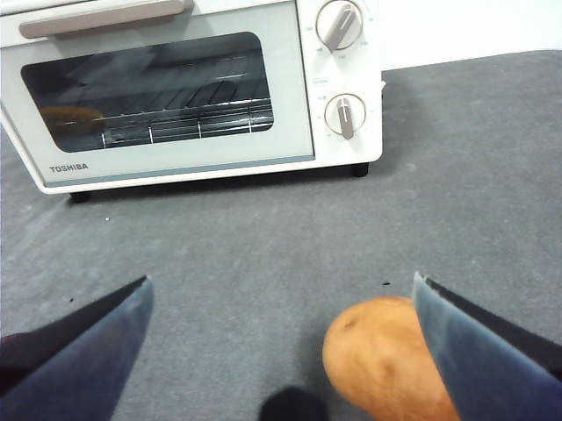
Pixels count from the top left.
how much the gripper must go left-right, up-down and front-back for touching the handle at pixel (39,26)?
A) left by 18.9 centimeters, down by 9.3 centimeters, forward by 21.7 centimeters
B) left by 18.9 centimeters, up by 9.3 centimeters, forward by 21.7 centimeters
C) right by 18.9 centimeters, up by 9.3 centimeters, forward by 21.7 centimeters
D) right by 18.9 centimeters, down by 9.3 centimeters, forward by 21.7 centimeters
B) left by 18.9 centimeters, up by 9.3 centimeters, forward by 21.7 centimeters
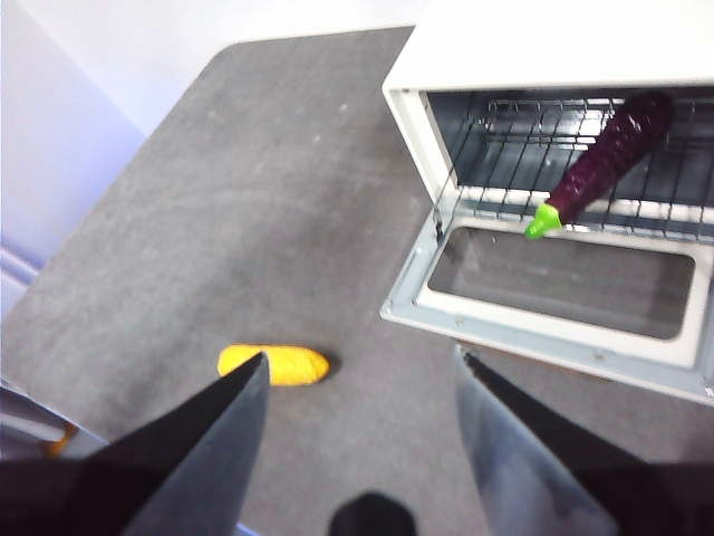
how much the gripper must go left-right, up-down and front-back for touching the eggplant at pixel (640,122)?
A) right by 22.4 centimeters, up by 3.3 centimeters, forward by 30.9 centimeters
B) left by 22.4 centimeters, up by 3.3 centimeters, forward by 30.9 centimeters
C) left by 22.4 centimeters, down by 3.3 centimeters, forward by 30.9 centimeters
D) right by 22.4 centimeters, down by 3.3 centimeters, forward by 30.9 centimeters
A) right by 22.4 centimeters, up by 3.3 centimeters, forward by 30.9 centimeters
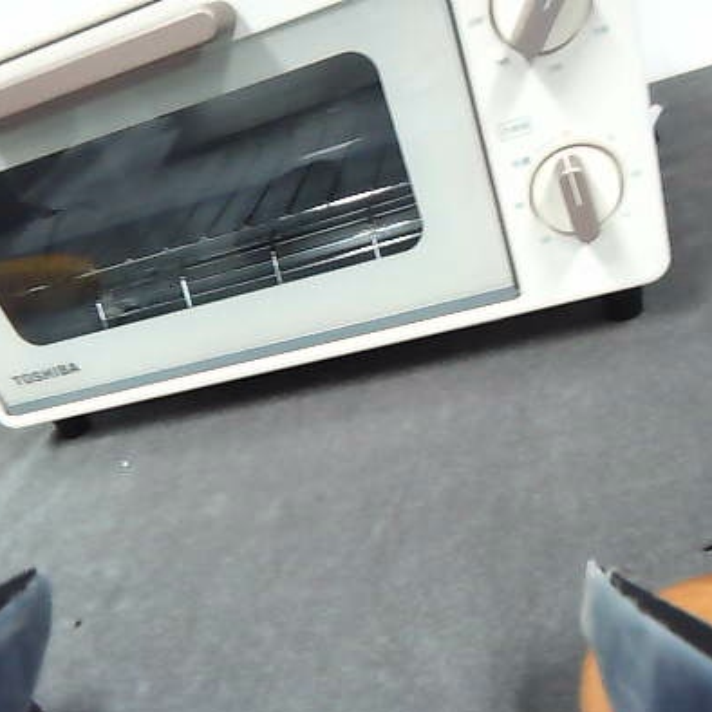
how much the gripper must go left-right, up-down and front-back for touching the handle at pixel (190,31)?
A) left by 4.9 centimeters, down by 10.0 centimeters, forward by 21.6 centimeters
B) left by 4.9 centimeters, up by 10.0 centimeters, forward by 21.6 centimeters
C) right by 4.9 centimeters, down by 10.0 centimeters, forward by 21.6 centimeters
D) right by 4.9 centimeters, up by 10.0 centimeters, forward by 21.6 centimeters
B) left by 4.9 centimeters, up by 10.0 centimeters, forward by 21.6 centimeters
